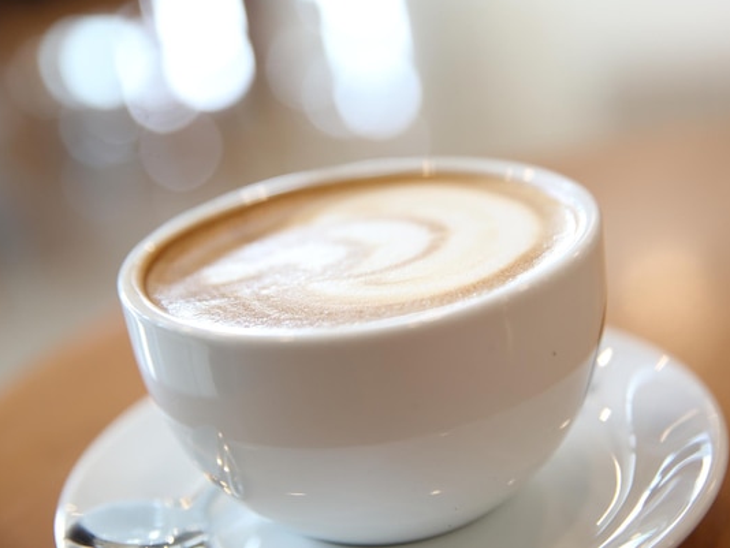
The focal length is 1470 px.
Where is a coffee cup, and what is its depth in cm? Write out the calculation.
Position in the image: (373, 338)
Edges: (140, 371), (603, 305)
Size in the image = √((603 − 140)² + (371 − 305)²) = 468 px
True size ≈ 9.0 cm
Distance from the camera = focal length × true size ÷ size in the image = 1470 × 9.0 ÷ 468 = 28.3 cm
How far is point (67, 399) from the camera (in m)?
0.376
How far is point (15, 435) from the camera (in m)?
0.362
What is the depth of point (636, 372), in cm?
33.0
